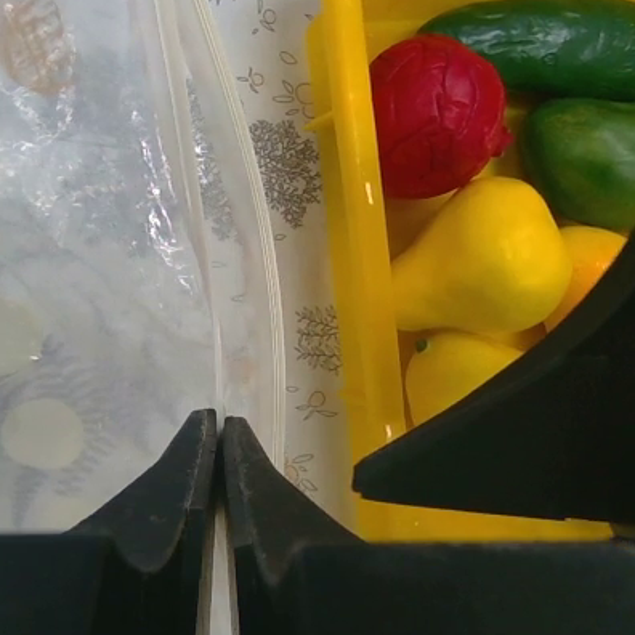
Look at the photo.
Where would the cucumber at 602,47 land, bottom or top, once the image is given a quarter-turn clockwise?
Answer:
Bottom
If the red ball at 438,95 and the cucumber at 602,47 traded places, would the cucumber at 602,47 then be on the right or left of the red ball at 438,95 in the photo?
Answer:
Left
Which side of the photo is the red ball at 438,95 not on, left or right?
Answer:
Left
